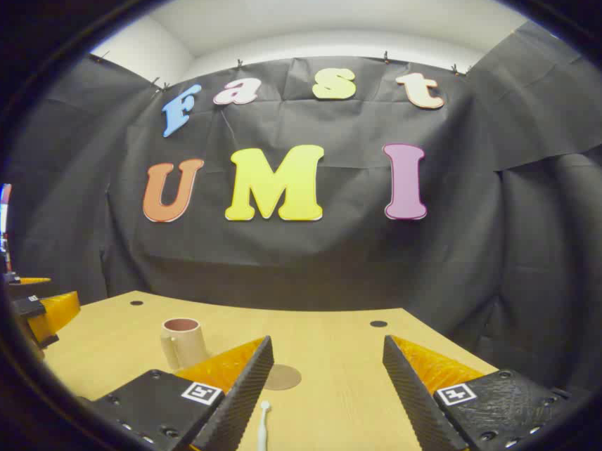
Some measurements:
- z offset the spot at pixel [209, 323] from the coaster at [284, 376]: 10 in
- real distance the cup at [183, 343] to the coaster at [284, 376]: 8 in
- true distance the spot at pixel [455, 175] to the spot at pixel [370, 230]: 16 in
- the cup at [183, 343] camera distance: 13 in
